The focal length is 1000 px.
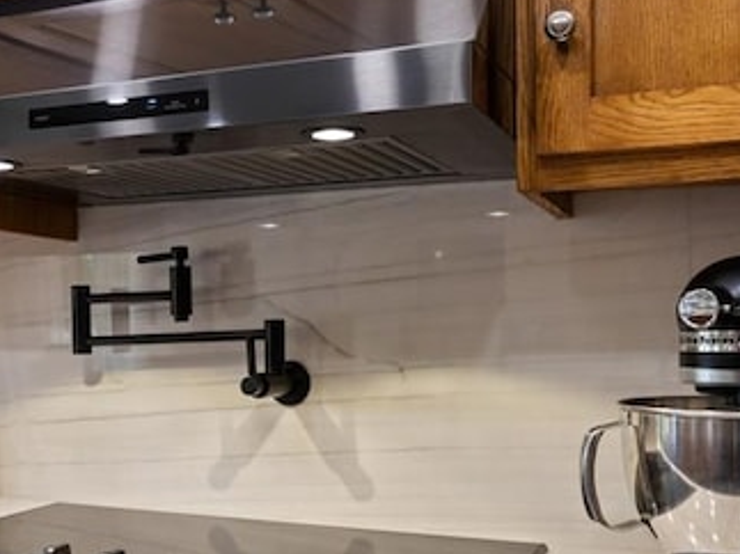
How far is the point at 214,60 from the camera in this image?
3.59ft

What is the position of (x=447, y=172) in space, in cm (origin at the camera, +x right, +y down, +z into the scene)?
(10, -14, 136)

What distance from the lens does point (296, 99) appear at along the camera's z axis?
1029mm

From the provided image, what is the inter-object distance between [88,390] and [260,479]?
0.34 m

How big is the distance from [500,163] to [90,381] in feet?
2.47

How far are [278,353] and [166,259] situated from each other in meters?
0.25

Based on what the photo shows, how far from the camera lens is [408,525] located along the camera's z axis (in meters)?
1.42

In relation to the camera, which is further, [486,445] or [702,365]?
[486,445]

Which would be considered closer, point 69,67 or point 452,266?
point 69,67

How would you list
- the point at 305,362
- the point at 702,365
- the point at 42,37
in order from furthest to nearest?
the point at 305,362
the point at 42,37
the point at 702,365

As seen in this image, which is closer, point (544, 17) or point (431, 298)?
point (544, 17)

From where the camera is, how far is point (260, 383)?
1.37 m

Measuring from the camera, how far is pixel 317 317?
1.48 m

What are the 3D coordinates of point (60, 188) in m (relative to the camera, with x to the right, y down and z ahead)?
(-0.46, -0.13, 1.47)

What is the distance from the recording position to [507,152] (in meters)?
1.22

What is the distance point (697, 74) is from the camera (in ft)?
3.39

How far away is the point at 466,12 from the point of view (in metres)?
1.03

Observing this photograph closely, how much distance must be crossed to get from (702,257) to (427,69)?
519 millimetres

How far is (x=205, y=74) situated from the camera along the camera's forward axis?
1.06 metres

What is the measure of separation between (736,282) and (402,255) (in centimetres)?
54

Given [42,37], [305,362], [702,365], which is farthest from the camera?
[305,362]

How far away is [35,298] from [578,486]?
3.00 ft

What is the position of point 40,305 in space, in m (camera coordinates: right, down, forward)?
(-0.55, 0.05, 1.63)
